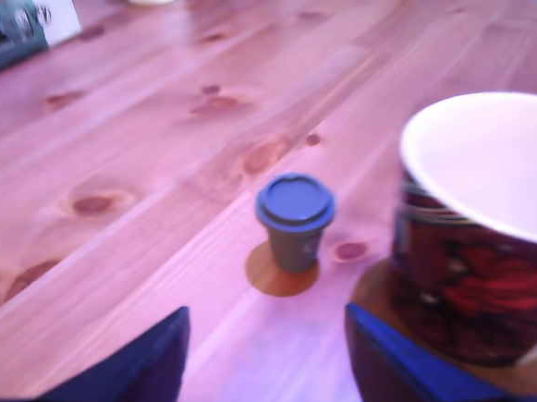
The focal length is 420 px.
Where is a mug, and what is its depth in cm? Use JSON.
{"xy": [466, 286], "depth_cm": 14.5}
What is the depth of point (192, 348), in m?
0.18
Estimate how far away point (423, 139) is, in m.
0.16
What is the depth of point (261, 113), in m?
0.32
